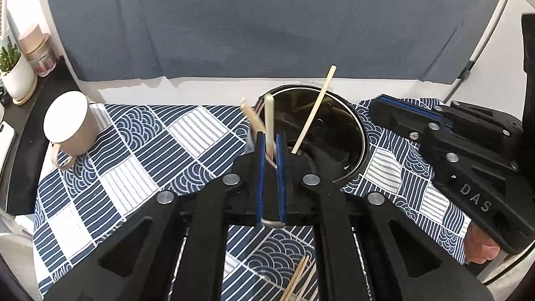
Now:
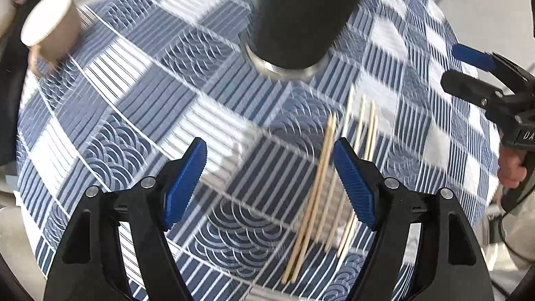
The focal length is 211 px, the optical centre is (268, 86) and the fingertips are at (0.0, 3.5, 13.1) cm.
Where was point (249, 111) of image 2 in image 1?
[233, 247]
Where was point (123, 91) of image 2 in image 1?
[132, 206]
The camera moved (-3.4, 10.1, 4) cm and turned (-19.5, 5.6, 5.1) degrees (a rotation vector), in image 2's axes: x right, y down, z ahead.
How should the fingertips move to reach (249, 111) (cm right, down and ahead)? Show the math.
Same point in image 1: (233, 247)
Lens distortion: too large to triangulate
Depth by eye ≈ 22.0 cm
Right of the camera = (x − centre x) × depth / focal length = (249 − 268) × 22.0 / 211 = -2.0 cm
Down from the camera = (y − centre y) × depth / focal length = (111 − 86) × 22.0 / 211 = 2.6 cm
From the fingertips = (right, down, depth) − fingertips = (-2.0, 2.6, 22.0) − (0.0, 3.5, 13.1) = (-2.0, -0.9, 8.9) cm
Between the fingers? no
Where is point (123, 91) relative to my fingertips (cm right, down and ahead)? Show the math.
Same point in image 1: (132, 206)
Lens distortion: too large to triangulate
Depth by eye ≈ 19.8 cm
Right of the camera ≈ -16.4 cm
Down from the camera ≈ 0.5 cm
From the fingertips = (right, down, depth) − fingertips = (-16.4, 0.5, 19.8) − (0.0, 3.5, 13.1) = (-16.4, -3.0, 6.7) cm
Between the fingers? no
